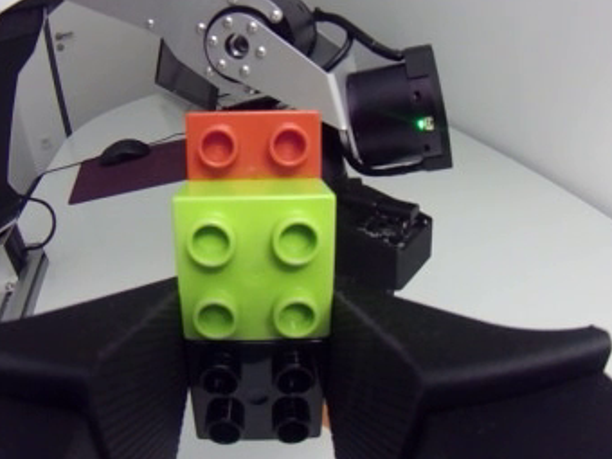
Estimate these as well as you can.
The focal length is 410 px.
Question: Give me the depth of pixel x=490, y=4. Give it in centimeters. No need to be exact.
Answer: 68 centimeters

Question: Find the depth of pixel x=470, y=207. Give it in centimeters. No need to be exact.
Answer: 63 centimeters

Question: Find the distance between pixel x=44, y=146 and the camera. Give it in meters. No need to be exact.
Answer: 2.51 meters

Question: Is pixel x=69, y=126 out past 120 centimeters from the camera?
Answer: Yes

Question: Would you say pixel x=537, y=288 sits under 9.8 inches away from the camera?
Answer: No

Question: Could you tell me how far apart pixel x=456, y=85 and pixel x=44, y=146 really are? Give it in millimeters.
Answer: 2801 millimeters

